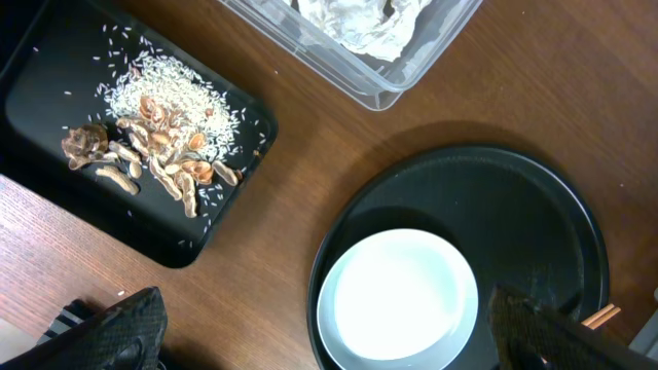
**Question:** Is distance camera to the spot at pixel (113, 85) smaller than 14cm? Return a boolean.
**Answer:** False

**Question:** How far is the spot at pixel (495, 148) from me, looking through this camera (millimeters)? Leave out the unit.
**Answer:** 372

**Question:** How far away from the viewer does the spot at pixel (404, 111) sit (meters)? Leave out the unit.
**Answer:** 0.374

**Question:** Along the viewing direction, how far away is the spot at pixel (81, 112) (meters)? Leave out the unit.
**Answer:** 0.334

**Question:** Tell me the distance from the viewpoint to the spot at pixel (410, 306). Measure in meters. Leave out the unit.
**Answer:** 0.394

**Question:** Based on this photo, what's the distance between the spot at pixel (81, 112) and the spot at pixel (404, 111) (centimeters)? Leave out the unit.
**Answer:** 33.7

